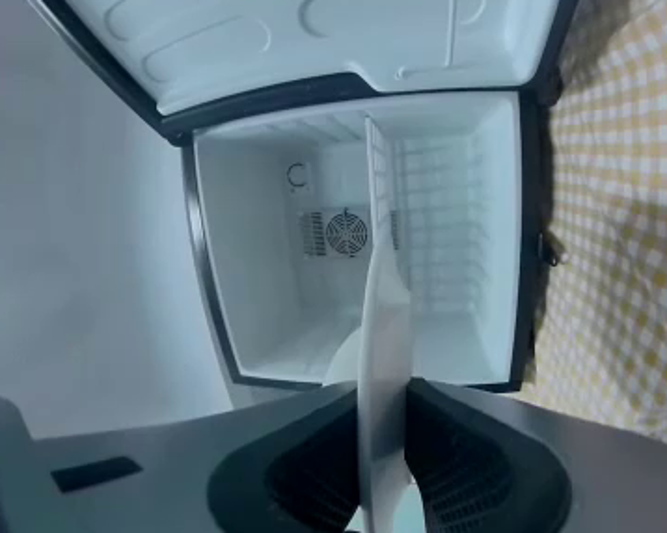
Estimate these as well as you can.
Q1. how far between point (258, 183) and point (282, 28)
Options: 449 millimeters | 201 millimeters | 300 millimeters
A1. 300 millimeters

Q2. how far between point (351, 239) and point (569, 110)
Options: 128 millimeters | 402 millimeters | 187 millimeters | 274 millimeters
A2. 402 millimeters

Q3. how far between point (481, 2) and point (241, 306)
Options: 471 millimeters | 804 millimeters | 162 millimeters | 276 millimeters
A3. 471 millimeters

Q4. Is point (282, 28) farther from the camera than point (258, 183), or is it the other way around?
Options: point (282, 28) | point (258, 183)
A4. point (258, 183)

Q5. Under 270 millimeters from the camera, point (481, 2)?
Options: No | Yes
A5. Yes

Q6. What depth would a depth sensor at the camera report for point (351, 239)?
Options: 527 millimeters | 286 millimeters
A6. 527 millimeters

Q7. From where the camera stands, is point (569, 110) or point (241, 306) closer?
Options: point (241, 306) | point (569, 110)
A7. point (569, 110)

Q8. I'd like the distance from the camera to point (226, 273).
Options: 420 millimeters | 212 millimeters
A8. 420 millimeters

